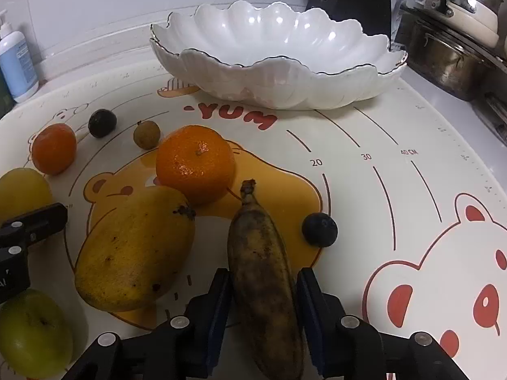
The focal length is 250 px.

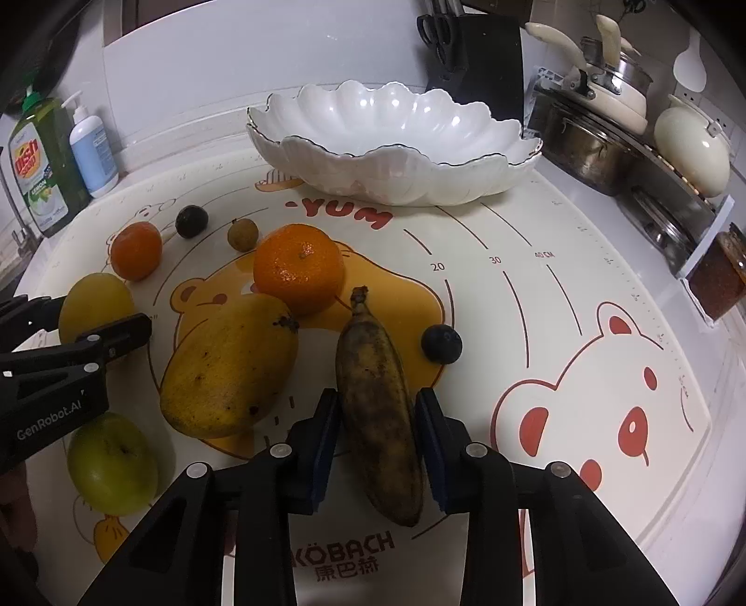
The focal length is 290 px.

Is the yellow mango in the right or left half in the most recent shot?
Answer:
Left.
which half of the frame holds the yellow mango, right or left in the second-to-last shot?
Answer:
Left.
